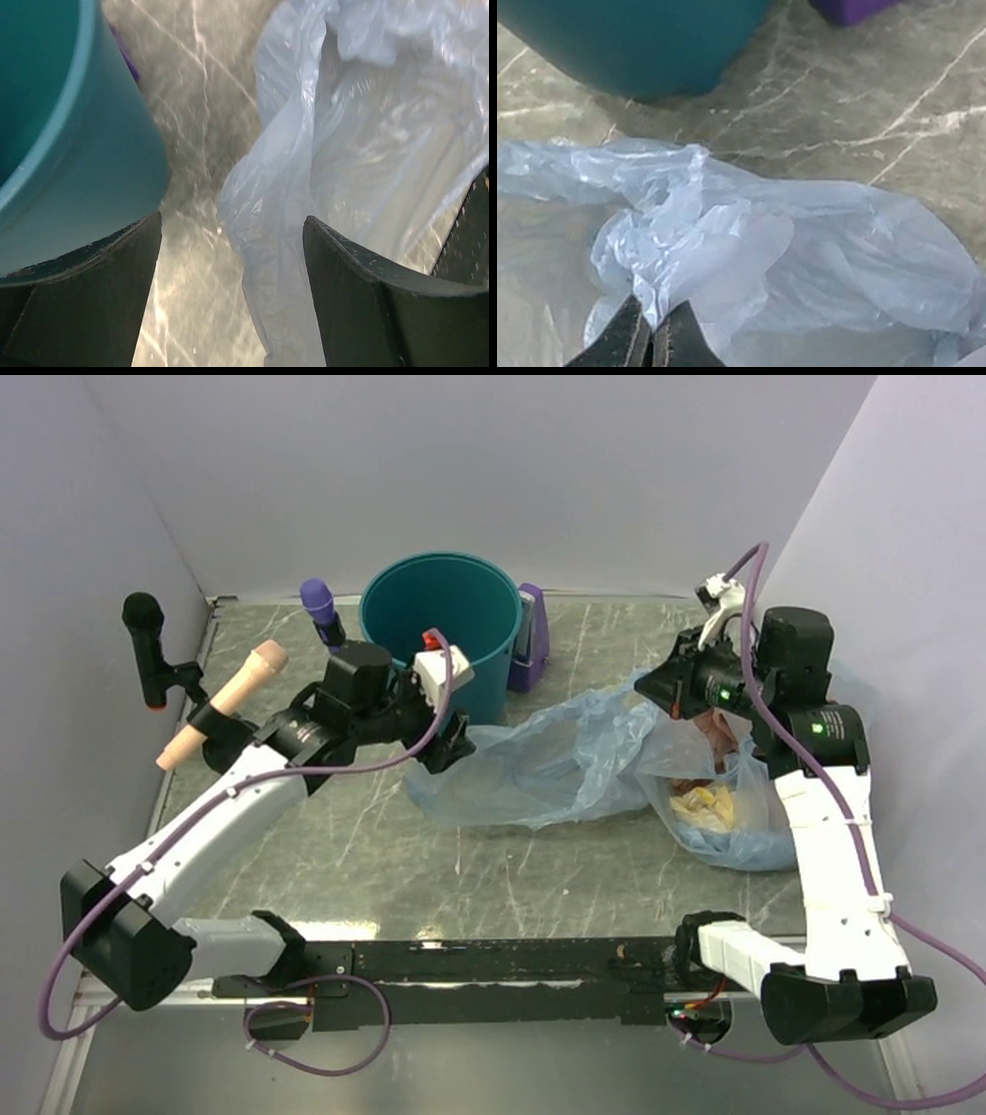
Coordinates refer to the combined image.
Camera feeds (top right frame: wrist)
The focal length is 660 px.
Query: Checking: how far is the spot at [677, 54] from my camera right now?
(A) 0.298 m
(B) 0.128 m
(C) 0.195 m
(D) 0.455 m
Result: (D)
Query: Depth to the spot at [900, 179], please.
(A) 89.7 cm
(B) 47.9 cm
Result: (B)
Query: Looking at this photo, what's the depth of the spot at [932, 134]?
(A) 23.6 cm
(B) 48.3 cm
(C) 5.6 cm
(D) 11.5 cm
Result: (B)
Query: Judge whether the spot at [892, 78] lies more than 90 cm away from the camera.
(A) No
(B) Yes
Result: (A)
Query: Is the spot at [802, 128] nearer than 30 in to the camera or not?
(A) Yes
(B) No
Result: (A)
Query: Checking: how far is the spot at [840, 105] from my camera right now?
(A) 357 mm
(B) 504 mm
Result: (B)
